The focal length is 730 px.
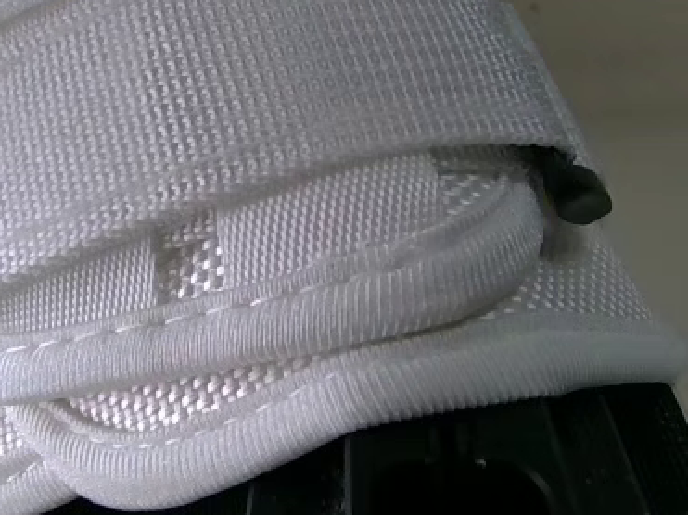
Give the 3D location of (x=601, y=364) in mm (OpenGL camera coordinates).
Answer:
(23, -9, -66)

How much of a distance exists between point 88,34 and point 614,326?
5.7cm

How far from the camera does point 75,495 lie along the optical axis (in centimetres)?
7.1

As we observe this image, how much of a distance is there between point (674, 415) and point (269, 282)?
0.137 feet

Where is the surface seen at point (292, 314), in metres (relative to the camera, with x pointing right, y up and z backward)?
(-0.004, -0.005, -0.060)

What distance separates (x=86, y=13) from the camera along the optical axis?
68 mm

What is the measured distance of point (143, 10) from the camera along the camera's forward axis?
66 mm

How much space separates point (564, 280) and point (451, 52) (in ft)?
0.079

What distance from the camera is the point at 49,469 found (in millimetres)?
71

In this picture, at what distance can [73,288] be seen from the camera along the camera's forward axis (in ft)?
0.218

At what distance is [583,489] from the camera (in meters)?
0.059

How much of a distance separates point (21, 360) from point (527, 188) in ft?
0.164

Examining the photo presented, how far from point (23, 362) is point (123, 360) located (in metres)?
0.011

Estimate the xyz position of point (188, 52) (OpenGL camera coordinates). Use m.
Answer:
(-0.014, 0.019, -0.064)

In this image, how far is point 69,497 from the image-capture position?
2.80 inches

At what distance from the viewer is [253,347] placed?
0.201 ft

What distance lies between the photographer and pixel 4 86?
0.227 ft

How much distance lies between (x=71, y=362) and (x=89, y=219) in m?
0.013
